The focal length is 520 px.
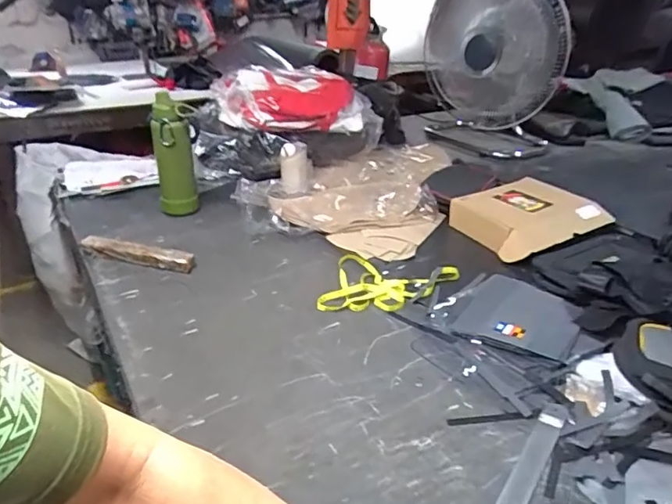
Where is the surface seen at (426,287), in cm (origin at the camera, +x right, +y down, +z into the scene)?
(18.5, 7.3, 106.0)

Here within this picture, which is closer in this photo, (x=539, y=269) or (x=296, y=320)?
(x=296, y=320)

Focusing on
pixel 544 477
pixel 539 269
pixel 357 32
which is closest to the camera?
pixel 544 477

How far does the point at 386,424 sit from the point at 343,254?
536mm

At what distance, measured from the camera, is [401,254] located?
3.989ft

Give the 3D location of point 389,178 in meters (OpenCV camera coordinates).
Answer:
(0.171, -0.232, 1.650)

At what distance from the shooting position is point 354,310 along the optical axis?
980 mm

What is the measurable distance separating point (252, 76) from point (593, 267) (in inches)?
51.36

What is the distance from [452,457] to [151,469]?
17.33 inches

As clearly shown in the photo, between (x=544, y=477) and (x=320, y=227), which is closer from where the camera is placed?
(x=544, y=477)

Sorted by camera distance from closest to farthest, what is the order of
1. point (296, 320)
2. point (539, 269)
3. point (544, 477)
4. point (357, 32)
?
point (544, 477) < point (296, 320) < point (539, 269) < point (357, 32)

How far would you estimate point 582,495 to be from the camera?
603mm

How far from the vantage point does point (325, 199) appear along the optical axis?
152.6 centimetres

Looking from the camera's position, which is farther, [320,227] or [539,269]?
[320,227]

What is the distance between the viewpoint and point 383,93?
2.125 meters

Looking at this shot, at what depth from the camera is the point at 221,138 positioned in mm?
1747

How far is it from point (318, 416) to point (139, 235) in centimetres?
83.7

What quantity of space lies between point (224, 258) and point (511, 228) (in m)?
0.654

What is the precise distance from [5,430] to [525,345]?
2.423 ft

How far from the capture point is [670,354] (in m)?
0.715

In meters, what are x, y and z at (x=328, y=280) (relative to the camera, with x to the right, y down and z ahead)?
(-0.016, 0.059, 1.077)

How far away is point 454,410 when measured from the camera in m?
0.739

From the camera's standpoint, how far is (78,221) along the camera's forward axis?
1428 mm
